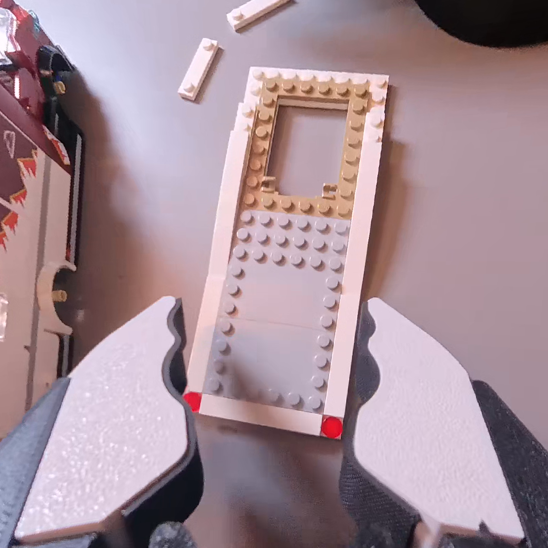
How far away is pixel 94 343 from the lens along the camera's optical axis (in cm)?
16.7

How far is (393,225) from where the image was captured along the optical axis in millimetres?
172

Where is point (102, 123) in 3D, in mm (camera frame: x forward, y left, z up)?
(204, 85, 71)

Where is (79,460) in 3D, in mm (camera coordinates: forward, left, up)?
(67, 36, -35)

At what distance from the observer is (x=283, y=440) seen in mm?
147

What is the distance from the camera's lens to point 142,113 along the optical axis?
203 mm

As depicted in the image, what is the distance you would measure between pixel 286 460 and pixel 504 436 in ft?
0.303

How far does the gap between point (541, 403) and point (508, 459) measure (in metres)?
0.096

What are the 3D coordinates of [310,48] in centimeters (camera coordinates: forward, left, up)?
(20.5, -1.7, 10.6)

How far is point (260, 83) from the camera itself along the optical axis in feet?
0.647

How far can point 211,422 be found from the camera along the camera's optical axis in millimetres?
152

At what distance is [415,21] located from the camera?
204 millimetres

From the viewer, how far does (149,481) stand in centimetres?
6.3

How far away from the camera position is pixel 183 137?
0.197 m
